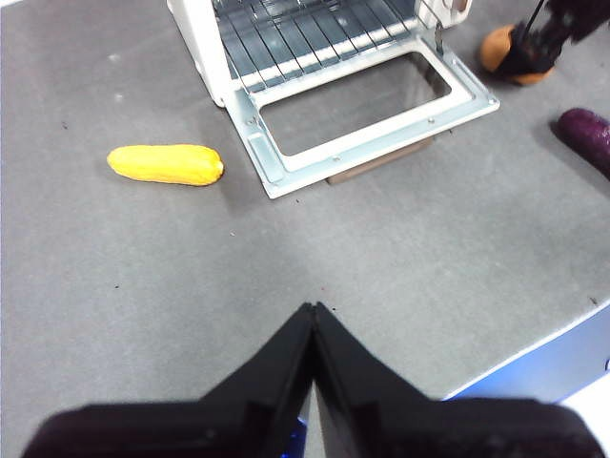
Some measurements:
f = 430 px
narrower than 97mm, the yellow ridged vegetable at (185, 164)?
Yep
